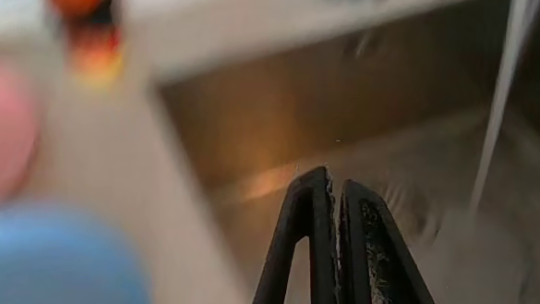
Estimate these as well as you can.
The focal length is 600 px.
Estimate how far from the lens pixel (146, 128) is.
0.542m
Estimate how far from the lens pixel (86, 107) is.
0.560m
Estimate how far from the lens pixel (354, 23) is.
0.646m
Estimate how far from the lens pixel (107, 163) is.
0.513m
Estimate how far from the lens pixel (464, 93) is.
0.793m
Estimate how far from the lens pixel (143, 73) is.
0.590m
